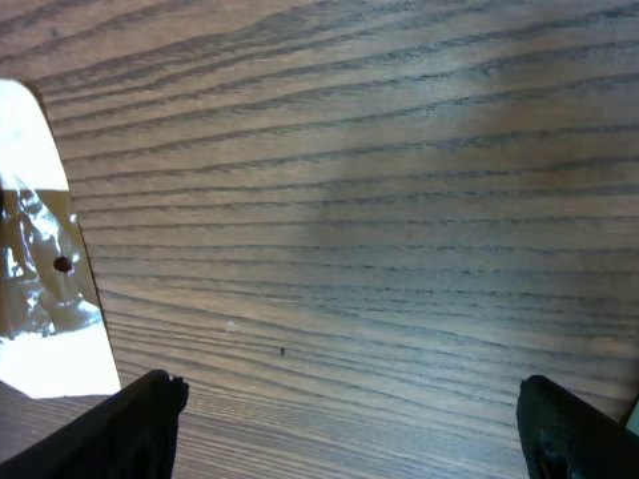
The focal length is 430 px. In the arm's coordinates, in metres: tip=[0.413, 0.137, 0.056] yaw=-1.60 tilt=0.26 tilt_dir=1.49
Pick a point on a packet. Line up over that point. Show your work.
Packet: pixel (25, 331)
Spot straight below the gripper: (404, 268)
Gap right in the image ~ -0.200 m
Gap up in the image ~ -0.068 m
Image right, in the arm's axes = (cos(yaw), sin(yaw)) = (cos(-1.60), sin(-1.60)) = (-0.029, -1.000)
Image up, in the arm's axes = (-sin(yaw), cos(yaw)) = (1.000, -0.029)
Move = gap right * image right + gap up * image up = -0.200 * (-0.029, -1.000) + (-0.068) * (1.000, -0.029) = (-0.062, 0.202) m
New position = tip + move = (0.413, 0.137) + (-0.062, 0.202) = (0.351, 0.339) m
Length of the move = sqrt((-0.062)**2 + 0.202**2) = 0.211 m
Already lined up (within 0.02 m)? 0.211 >= 0.02, so no
